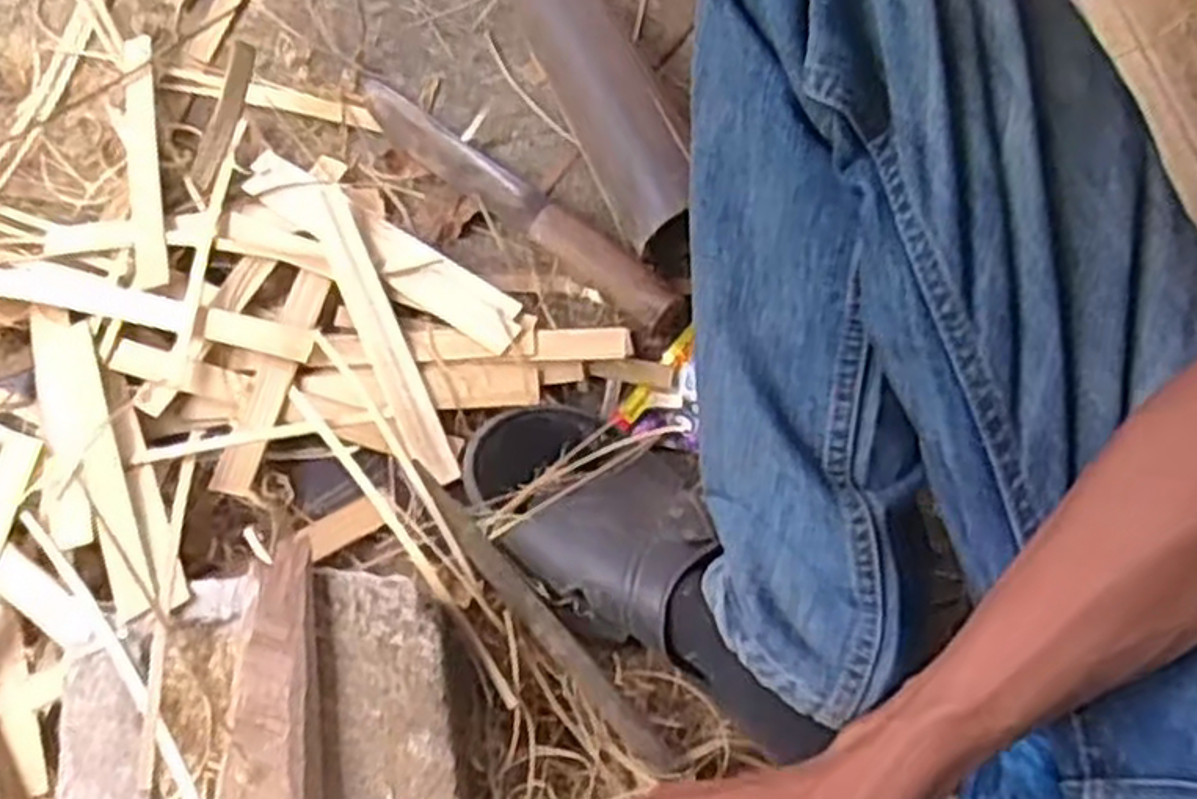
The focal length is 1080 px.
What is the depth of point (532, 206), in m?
0.750
